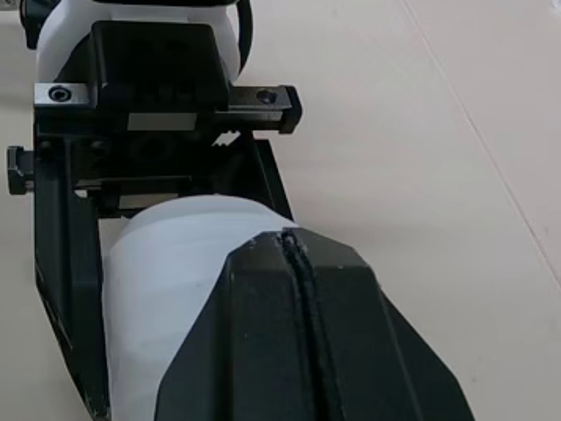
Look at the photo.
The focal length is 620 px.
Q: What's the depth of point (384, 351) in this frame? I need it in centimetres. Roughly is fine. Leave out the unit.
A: 7
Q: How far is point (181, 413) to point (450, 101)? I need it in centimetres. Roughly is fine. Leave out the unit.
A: 32
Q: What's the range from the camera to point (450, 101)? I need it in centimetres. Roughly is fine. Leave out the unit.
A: 35
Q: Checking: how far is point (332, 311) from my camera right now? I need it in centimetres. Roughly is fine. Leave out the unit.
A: 7
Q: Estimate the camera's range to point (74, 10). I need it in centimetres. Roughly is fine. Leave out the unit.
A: 16
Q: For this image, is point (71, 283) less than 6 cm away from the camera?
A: no
